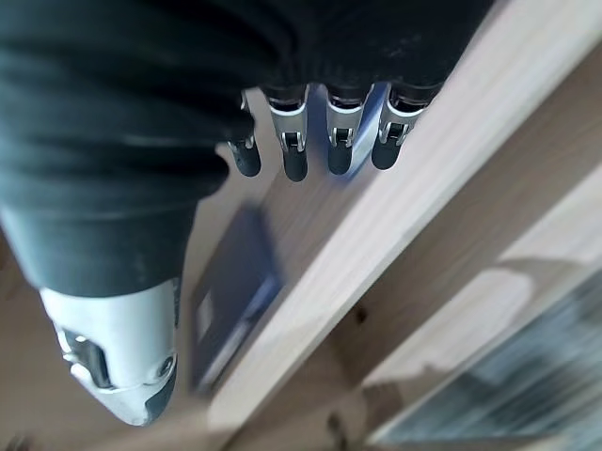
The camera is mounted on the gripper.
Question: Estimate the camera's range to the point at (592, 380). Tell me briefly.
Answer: Estimated at 458 mm.

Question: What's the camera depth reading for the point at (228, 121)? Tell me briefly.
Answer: Maybe 61 mm.

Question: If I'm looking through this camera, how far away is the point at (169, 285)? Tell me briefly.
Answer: About 69 mm from the camera.

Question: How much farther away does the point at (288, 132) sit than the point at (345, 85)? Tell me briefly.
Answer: About 62 mm further away.

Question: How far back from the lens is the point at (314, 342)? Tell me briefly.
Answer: Looks like 384 mm.

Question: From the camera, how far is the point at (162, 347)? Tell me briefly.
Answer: Looks like 75 mm.

